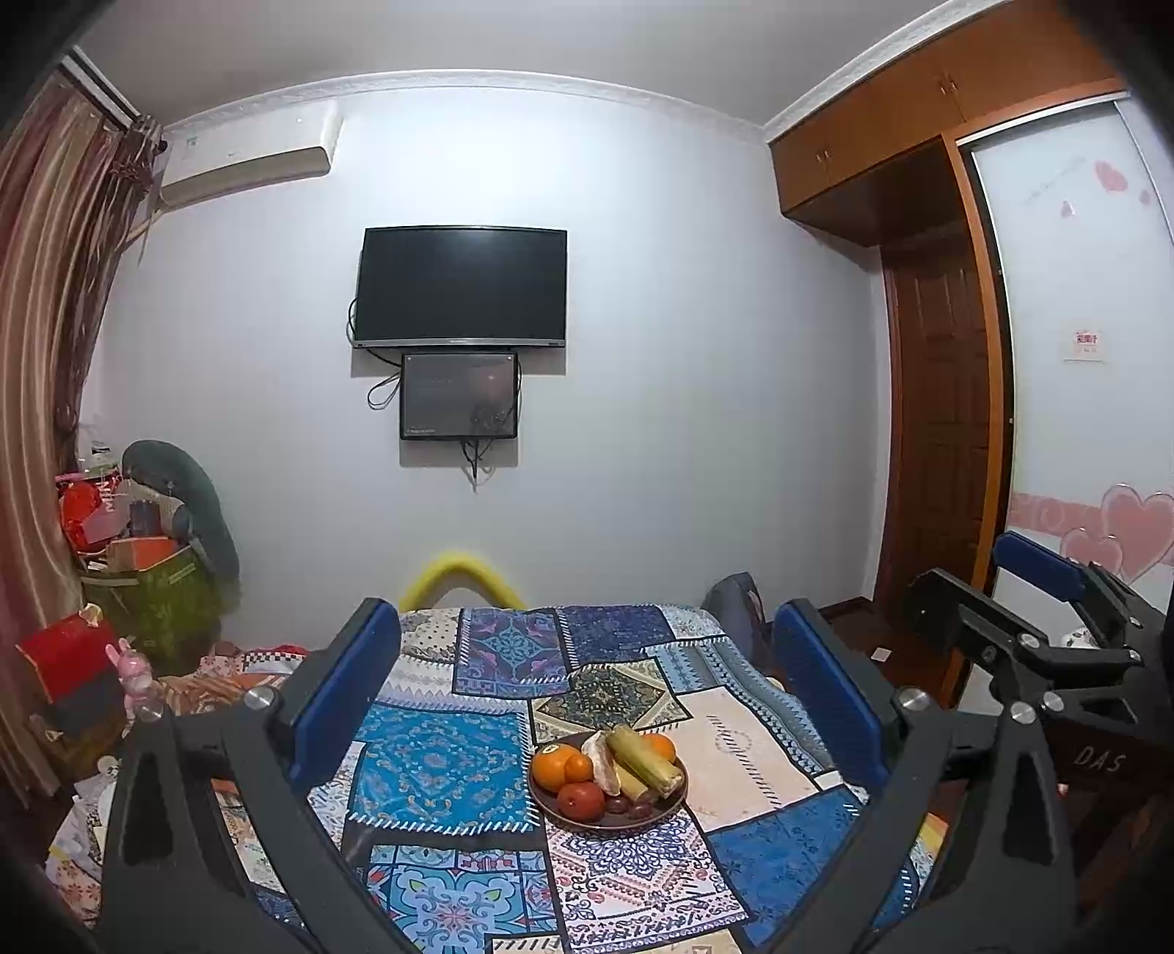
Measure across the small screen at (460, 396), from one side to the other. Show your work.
Physical size ≈ 29.2 cm
Opposite edges: (459, 442), (461, 353)
Apparent size = sqrt((461 - 459)^2 + (442 - 353)^2) = 89 px
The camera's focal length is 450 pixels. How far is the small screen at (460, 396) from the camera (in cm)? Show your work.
Distance from the camera = focal length * physical size / apparent size = 450 * 29.2 / 89 = 147.6 cm
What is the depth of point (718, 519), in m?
1.79
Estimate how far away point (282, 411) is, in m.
1.31
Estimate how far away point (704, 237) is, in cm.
165.7
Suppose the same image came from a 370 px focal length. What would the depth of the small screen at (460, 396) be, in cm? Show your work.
Distance from the camera = focal length * physical size / apparent size = 370 * 29.2 / 89 = 121.4 cm
